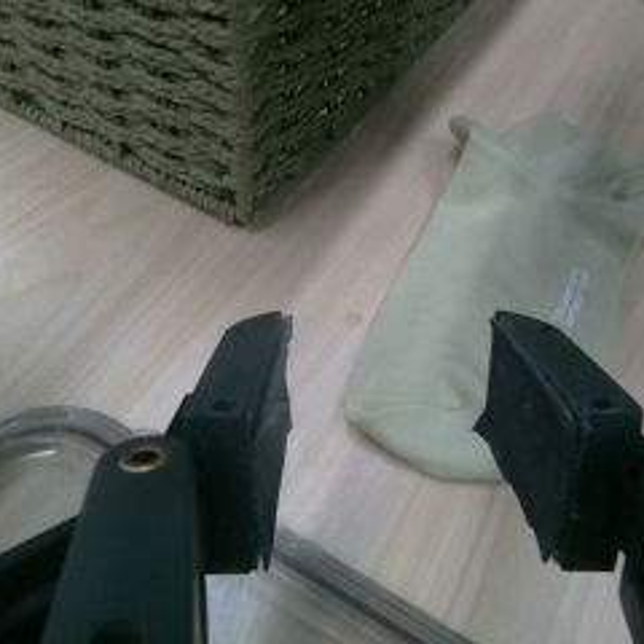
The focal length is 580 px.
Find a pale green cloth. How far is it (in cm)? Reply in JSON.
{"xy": [551, 205], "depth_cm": 23.3}
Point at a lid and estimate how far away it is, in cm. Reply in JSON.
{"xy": [4, 489], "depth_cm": 15.1}
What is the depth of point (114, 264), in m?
0.199
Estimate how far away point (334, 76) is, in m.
0.217
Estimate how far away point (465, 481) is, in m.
0.166
